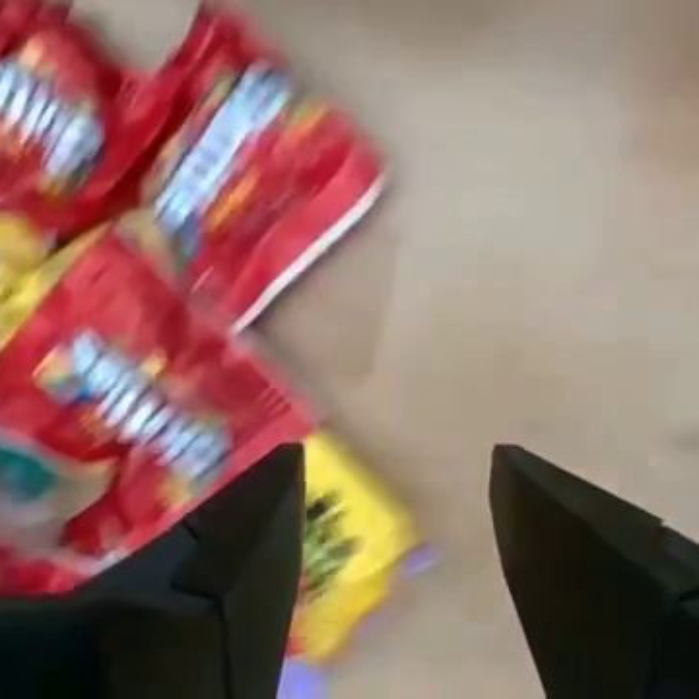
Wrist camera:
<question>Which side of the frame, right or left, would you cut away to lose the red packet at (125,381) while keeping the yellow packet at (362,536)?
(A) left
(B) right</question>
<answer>(A) left</answer>
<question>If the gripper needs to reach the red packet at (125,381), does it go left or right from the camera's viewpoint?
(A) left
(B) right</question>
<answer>(A) left</answer>
